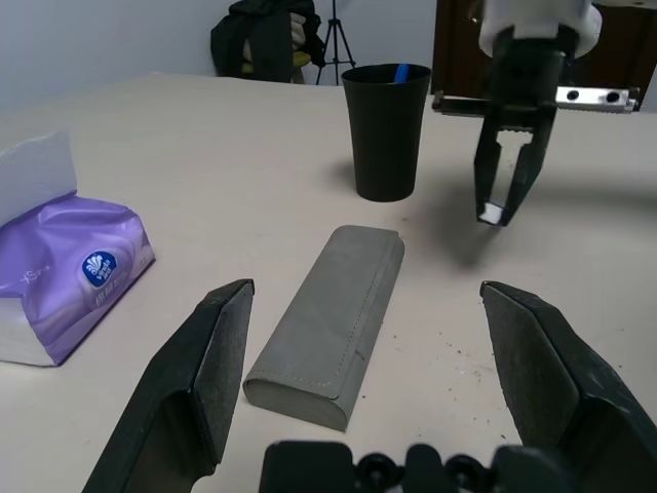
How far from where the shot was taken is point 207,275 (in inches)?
12.50

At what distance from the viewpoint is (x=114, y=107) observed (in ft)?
2.618

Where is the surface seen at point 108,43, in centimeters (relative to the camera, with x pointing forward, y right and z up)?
(136.3, -75.2, 68.5)

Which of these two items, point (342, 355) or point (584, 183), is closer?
point (342, 355)

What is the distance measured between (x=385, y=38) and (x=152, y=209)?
226.5 cm

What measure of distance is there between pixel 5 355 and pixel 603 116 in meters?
0.692

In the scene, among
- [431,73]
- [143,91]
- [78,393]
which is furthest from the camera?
[143,91]

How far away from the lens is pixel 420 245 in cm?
33.1

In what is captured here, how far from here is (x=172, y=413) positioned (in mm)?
72

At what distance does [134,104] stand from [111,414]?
75.3 centimetres

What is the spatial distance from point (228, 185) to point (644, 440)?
1.425ft

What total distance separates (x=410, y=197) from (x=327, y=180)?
0.320 ft

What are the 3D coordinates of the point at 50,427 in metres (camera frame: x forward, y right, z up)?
(0.215, -0.150, -0.099)

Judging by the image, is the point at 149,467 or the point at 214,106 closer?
the point at 149,467

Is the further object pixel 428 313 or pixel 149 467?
pixel 428 313

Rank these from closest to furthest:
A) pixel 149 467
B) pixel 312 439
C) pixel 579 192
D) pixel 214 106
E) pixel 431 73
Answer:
pixel 149 467 → pixel 312 439 → pixel 431 73 → pixel 579 192 → pixel 214 106

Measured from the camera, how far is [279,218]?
38.4 centimetres

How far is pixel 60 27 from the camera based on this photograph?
123.6 cm

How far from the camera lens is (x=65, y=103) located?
2.843 feet

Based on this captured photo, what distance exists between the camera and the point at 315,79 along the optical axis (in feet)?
7.786

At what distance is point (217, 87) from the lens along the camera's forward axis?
34.70 inches

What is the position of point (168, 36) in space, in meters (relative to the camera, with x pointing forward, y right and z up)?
(1.536, -0.613, 0.799)

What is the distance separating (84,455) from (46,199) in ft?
0.571
